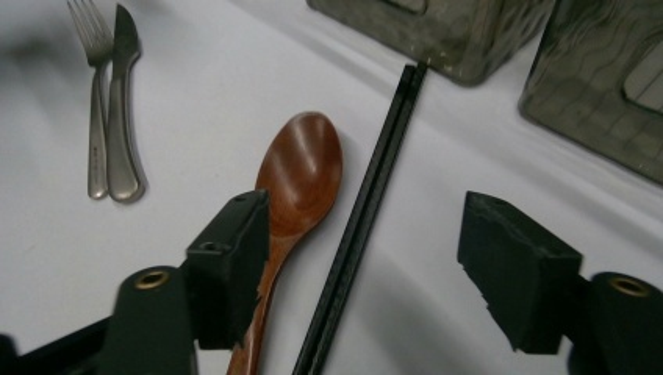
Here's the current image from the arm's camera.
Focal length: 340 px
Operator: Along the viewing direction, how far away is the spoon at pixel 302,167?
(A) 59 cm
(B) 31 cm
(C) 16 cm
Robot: C
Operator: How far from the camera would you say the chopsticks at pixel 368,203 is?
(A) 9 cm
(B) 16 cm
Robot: B
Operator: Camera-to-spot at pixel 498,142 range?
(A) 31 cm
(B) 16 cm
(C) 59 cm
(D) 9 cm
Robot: B
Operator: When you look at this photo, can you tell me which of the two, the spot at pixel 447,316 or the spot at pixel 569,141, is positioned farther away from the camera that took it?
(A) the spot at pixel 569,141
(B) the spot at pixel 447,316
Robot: A
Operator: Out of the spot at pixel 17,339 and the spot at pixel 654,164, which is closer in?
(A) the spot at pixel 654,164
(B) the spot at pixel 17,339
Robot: A
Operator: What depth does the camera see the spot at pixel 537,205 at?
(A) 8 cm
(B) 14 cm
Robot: B
